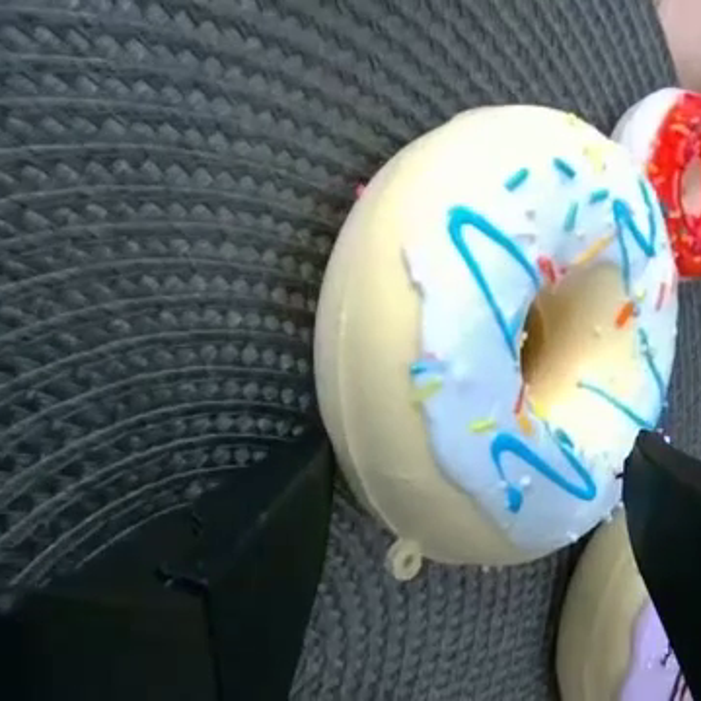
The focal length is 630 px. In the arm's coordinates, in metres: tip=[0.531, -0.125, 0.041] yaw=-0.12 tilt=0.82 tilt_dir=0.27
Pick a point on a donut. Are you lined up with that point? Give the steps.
Donut: at (497, 322)
Spot straight below the gripper: (489, 466)
Gap right in the image: about -0.005 m
Gap up in the image: about 0.025 m
Image right, in the arm's axes = (cos(yaw), sin(yaw)) = (cos(-0.12), sin(-0.12)) = (0.993, -0.120)
Image up, in the arm's axes = (-sin(yaw), cos(yaw)) = (0.120, 0.993)
Move = gap right * image right + gap up * image up = -0.005 * (0.993, -0.120) + 0.025 * (0.120, 0.993) = (-0.002, 0.025) m
Goal = tip + move = (0.531, -0.125) + (-0.002, 0.025) = (0.529, -0.100) m
Length of the move = sqrt((-0.002)^2 + 0.025^2) = 0.025 m
Lined up (within 0.02 m)? 0.025 >= 0.02, so no
